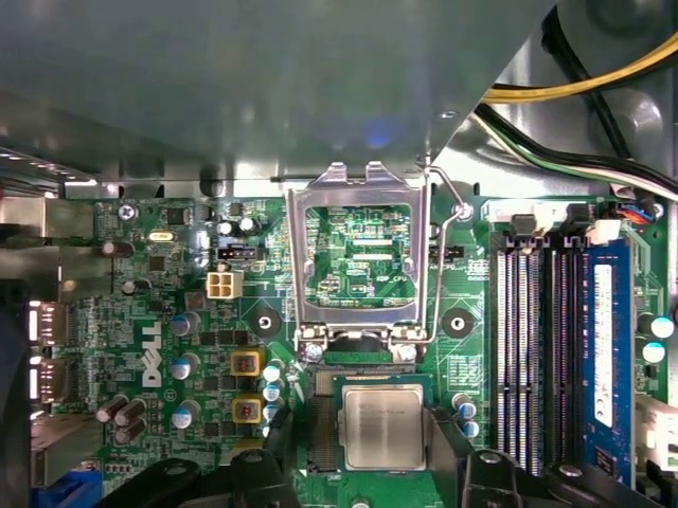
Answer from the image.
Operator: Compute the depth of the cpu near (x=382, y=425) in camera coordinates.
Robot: About 15.7 cm.
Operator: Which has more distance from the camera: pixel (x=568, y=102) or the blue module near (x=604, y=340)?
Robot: Pixel (x=568, y=102).
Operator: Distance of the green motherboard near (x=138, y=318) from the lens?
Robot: About 17.0 cm.
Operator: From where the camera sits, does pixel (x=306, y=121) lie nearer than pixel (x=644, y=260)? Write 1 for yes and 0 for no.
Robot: 1
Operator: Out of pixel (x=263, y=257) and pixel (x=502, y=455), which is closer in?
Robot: Pixel (x=502, y=455).
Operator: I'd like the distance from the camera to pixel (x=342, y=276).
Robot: About 16.6 cm.
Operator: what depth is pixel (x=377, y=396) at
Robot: About 15.7 cm.
